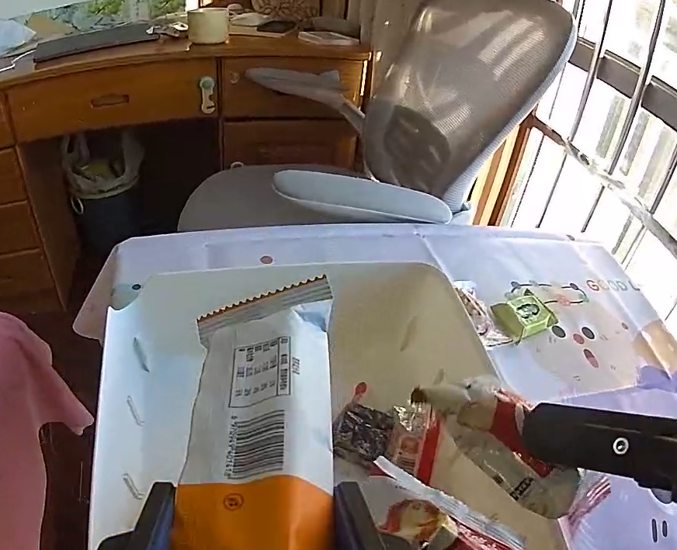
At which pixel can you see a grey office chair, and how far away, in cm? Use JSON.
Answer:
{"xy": [438, 115], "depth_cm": 81.0}

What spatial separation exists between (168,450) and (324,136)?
38.29 inches

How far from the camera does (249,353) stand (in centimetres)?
14.2

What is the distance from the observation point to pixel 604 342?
474mm

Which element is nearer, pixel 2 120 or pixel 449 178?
pixel 449 178

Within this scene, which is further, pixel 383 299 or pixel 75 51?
pixel 75 51

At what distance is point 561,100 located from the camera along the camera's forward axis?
0.834 m

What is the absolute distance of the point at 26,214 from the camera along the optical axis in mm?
1030

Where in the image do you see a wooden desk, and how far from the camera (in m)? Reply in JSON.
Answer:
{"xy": [127, 100], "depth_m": 0.952}

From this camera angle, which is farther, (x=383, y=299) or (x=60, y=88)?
(x=60, y=88)

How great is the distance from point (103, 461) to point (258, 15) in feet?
4.361

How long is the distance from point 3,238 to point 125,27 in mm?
658

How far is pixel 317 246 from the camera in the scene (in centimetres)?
51.3

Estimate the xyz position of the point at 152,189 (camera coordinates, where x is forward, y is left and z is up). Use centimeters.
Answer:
(145.2, 58.3, 29.5)

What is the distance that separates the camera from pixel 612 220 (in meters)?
0.746

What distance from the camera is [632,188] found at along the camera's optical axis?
68.8cm

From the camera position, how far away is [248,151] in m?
1.121

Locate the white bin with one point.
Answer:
(127, 348)

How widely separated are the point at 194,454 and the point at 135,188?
1456 millimetres

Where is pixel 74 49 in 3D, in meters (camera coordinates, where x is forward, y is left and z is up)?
(0.924, 0.578, 0.576)
